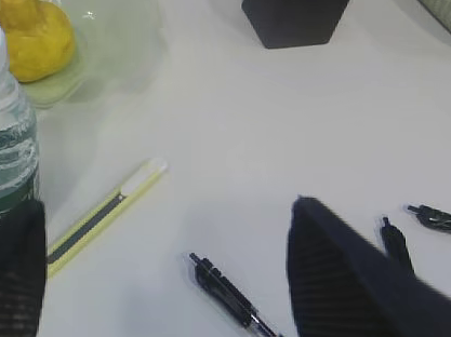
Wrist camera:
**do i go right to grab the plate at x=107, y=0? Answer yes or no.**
No

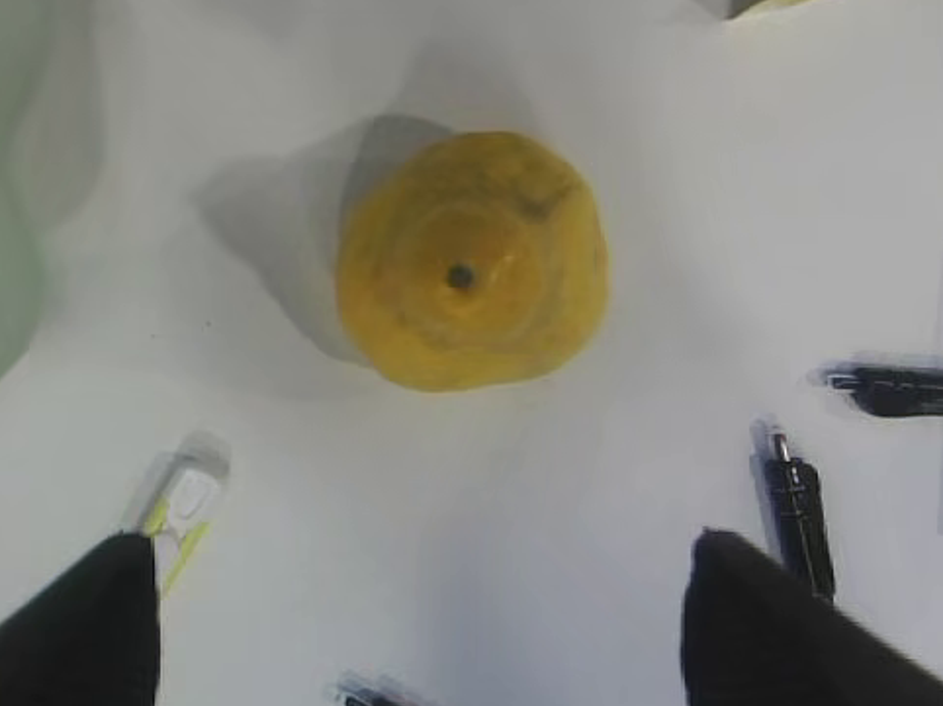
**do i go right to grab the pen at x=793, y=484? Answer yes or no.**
Yes

